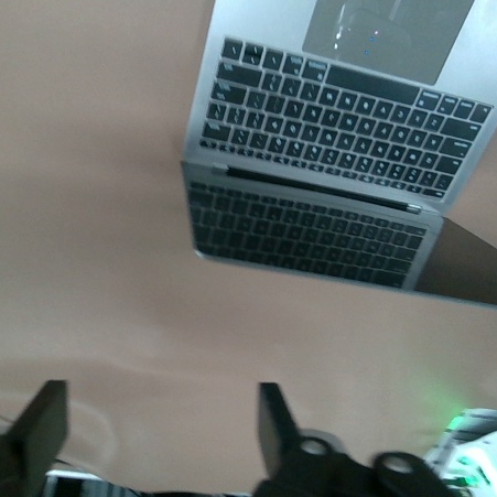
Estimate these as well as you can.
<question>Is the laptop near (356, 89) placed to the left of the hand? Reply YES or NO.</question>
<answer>NO</answer>
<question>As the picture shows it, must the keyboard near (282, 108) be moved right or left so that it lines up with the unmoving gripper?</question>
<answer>left</answer>
